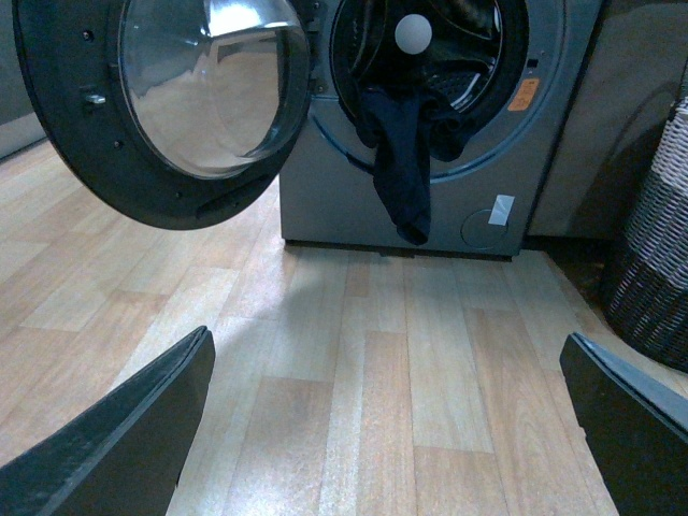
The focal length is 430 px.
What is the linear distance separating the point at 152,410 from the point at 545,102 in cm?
98.2

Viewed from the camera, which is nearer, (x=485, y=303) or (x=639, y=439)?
(x=639, y=439)

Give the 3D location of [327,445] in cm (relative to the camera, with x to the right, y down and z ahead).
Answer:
(-2.5, 28.1, 66.2)

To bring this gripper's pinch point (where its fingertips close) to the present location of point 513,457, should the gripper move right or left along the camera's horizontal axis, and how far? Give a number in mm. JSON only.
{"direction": "right", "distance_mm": 252}

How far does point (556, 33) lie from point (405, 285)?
0.584 meters

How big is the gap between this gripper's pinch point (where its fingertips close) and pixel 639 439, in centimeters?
5.2

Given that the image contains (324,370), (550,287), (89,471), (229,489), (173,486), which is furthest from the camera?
(550,287)

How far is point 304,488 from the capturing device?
0.603 metres

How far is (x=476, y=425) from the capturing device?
0.706m

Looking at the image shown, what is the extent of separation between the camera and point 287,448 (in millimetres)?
653

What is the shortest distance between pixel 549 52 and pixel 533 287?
51.4 centimetres

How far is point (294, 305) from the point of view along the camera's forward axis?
93.2 cm

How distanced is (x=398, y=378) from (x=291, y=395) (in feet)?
0.640

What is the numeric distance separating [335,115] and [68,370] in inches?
27.89

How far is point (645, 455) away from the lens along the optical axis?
77 mm

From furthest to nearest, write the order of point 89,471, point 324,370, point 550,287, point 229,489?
point 550,287 → point 324,370 → point 229,489 → point 89,471

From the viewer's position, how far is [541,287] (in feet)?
3.384

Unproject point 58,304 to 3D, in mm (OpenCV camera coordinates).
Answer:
(-600, 85, 895)

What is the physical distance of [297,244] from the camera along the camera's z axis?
1.129 meters

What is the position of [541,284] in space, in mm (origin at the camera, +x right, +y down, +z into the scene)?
(481, 49, 1039)

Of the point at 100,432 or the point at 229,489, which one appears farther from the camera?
the point at 229,489

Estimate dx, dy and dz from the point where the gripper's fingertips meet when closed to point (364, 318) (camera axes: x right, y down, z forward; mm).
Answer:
(35, 97, 811)

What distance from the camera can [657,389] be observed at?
7.9cm

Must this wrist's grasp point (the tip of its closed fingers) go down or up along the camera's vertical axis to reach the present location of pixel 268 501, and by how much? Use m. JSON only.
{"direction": "down", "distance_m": 0.307}

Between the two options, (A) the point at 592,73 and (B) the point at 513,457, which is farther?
(A) the point at 592,73

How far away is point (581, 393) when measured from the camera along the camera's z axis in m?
0.093

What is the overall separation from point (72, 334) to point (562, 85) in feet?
3.562
